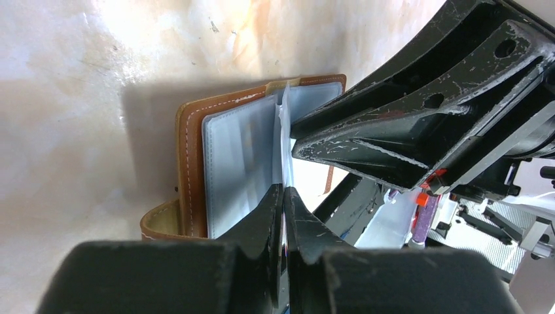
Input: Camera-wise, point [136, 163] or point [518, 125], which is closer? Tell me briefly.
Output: Point [136, 163].
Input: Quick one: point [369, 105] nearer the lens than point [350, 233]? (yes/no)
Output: Yes
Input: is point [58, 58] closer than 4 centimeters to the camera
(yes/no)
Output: No
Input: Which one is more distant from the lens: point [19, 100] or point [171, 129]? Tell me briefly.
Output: My answer is point [171, 129].
